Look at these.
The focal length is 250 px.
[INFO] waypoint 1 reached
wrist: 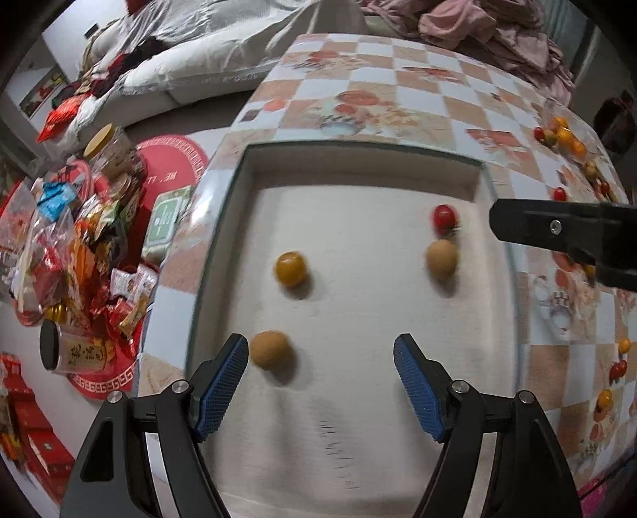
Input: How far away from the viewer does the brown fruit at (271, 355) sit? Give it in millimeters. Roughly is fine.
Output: 138 mm.
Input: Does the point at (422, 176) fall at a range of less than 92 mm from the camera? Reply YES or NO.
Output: NO.
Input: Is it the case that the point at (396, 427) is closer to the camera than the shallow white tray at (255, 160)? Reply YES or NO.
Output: YES.
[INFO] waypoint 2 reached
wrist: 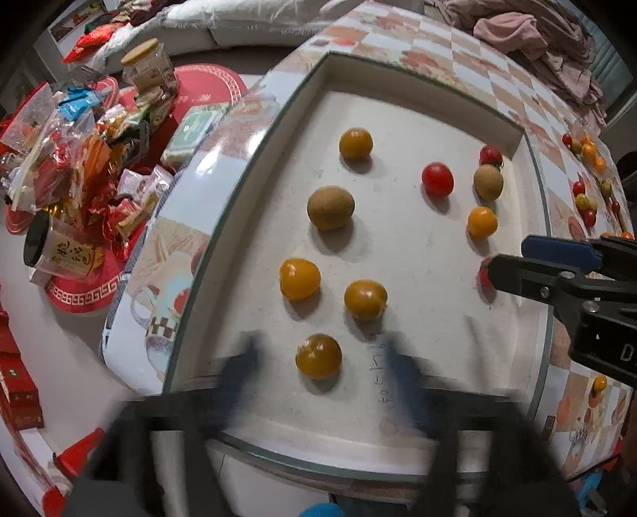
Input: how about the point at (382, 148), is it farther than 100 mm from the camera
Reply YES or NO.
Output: YES.
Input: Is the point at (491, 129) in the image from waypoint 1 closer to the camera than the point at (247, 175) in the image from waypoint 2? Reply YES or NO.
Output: NO.
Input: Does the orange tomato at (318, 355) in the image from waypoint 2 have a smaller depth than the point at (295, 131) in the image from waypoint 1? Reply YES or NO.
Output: YES.
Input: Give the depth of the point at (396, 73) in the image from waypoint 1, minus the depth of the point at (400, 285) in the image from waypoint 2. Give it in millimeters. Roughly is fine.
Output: 132 mm.
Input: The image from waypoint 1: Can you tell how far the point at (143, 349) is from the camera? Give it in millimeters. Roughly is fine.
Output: 170 mm.
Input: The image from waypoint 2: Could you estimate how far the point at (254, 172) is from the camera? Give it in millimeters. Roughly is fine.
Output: 129 mm.
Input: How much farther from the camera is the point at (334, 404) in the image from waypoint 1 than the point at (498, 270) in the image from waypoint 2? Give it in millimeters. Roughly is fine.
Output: 41 mm.
